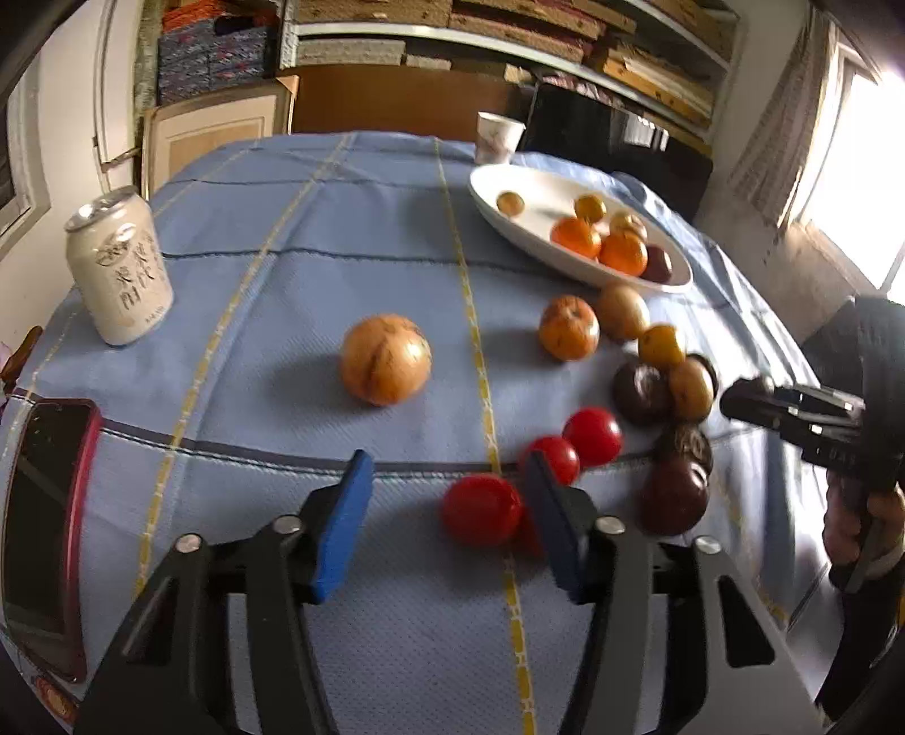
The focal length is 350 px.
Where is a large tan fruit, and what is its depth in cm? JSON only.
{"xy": [385, 359], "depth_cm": 15.1}
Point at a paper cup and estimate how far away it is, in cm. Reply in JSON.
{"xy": [498, 136], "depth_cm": 42.6}
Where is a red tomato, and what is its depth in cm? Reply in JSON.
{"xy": [481, 509], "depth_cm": 11.8}
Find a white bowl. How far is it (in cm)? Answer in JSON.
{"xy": [572, 260], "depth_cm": 24.0}
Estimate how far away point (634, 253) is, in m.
0.259
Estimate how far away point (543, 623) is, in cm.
11.1
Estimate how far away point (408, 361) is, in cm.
15.6
